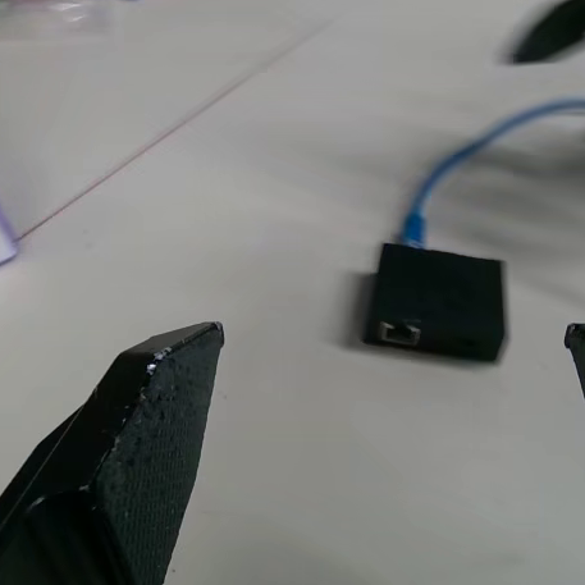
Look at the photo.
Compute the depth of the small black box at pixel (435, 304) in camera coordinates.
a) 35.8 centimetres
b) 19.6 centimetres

b

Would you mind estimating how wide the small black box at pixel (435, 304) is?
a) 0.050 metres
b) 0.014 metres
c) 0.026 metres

a

